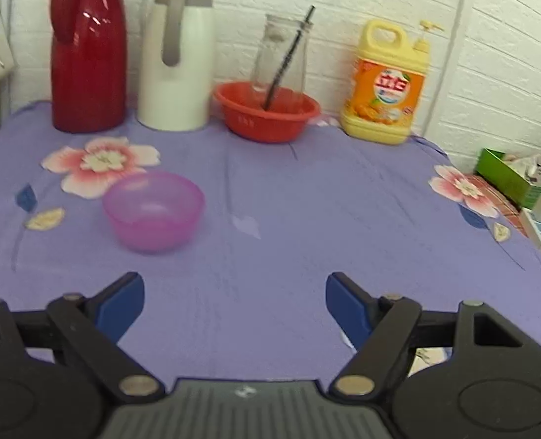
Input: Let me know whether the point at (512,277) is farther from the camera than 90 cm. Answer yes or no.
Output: no
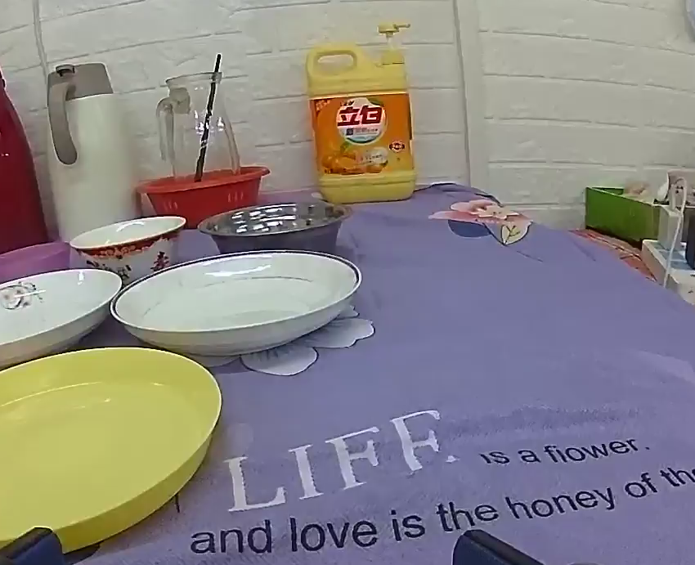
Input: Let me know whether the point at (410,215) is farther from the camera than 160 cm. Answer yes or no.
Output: no
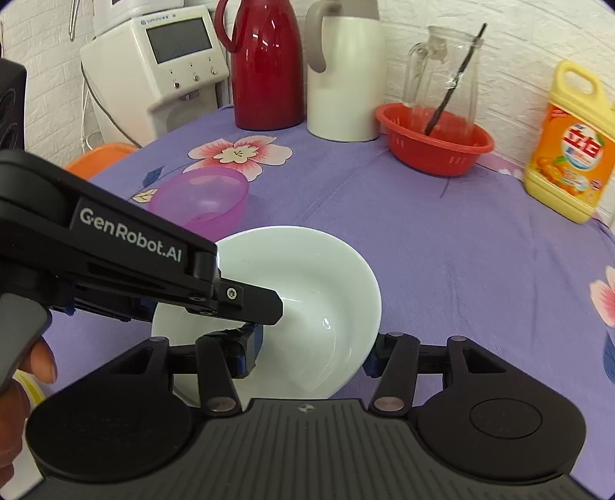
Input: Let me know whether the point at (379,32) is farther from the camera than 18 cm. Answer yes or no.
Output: yes
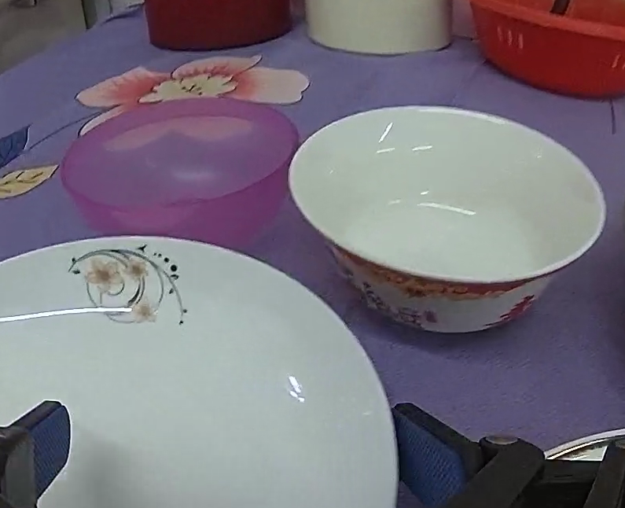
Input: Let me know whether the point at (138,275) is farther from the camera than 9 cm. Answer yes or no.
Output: yes
